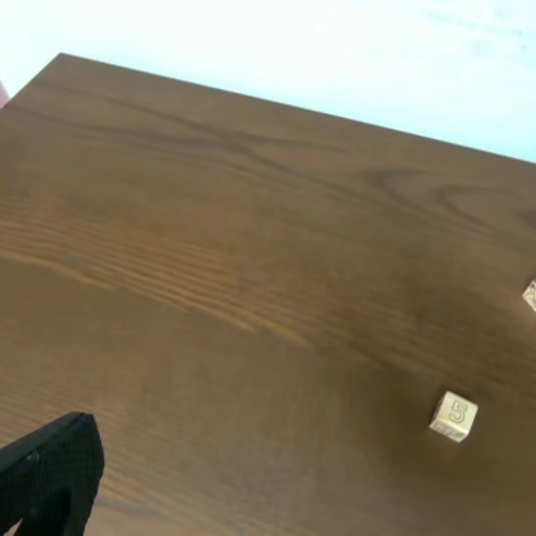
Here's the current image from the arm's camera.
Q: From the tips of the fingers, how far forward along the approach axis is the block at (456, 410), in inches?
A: 10 in in the pointing direction.
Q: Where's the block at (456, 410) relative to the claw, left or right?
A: Right, no doubt.
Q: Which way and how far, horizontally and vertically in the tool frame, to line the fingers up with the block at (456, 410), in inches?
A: You'd move 5 in to the right and 9 in down.
